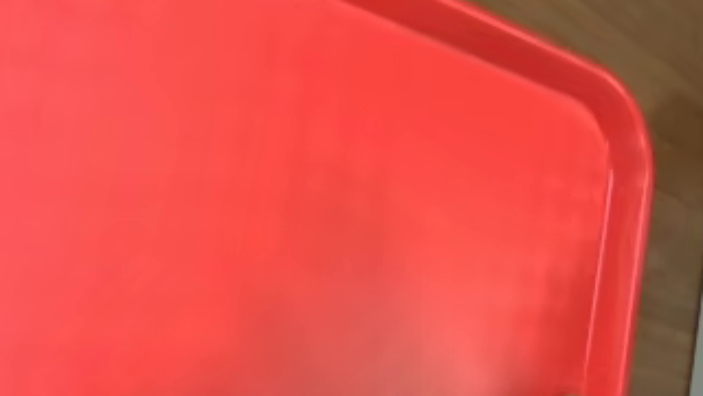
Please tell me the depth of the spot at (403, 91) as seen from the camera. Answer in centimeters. I'd say 27.6 centimeters.
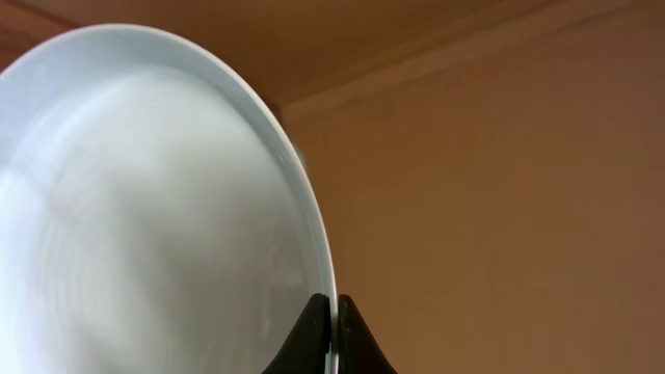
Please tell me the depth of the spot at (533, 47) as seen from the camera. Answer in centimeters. I'd say 36.3 centimeters.
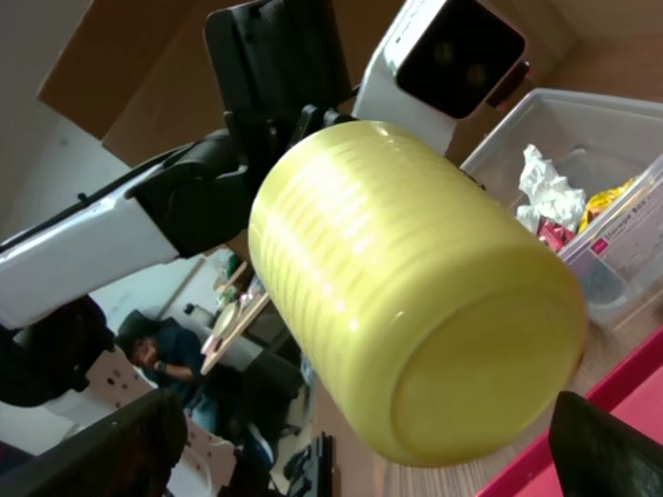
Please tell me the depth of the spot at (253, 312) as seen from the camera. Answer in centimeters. I'd say 199.8 centimeters.
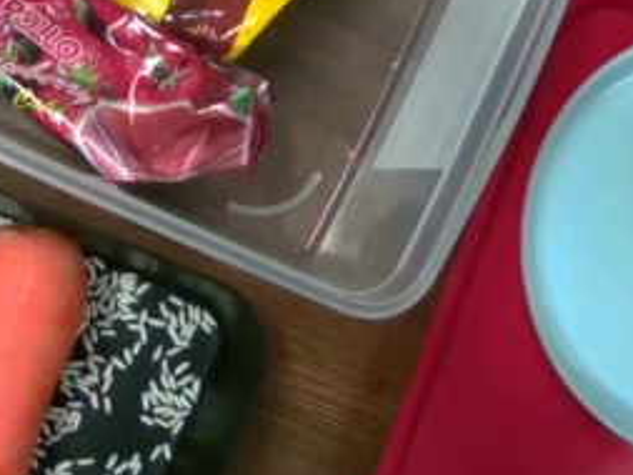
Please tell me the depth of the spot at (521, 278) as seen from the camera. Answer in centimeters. I'd say 33.9 centimeters.
